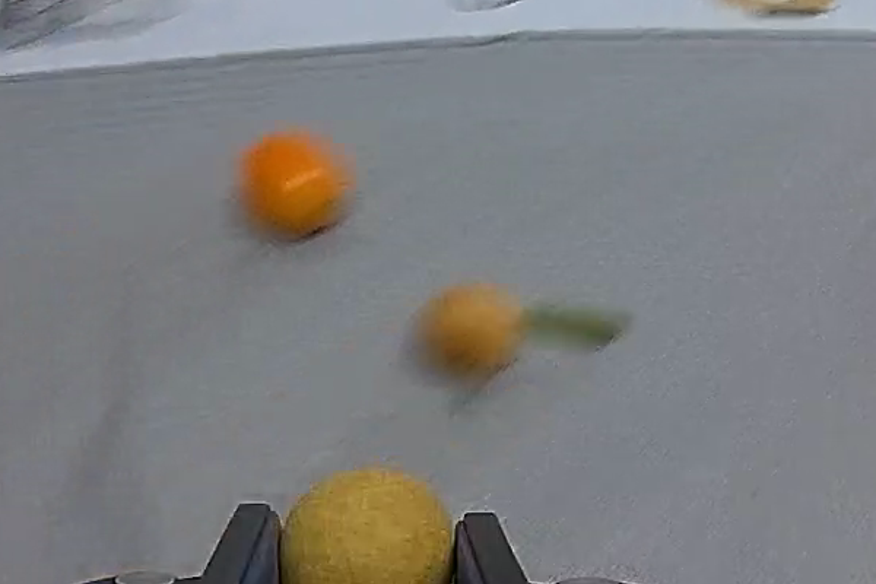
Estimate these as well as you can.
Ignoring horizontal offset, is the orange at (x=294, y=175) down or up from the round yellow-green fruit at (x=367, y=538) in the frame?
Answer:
Up
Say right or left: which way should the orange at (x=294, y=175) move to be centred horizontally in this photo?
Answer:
Right
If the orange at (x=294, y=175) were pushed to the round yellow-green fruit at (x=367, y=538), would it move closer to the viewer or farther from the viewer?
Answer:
Closer
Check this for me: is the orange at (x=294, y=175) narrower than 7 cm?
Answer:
Yes
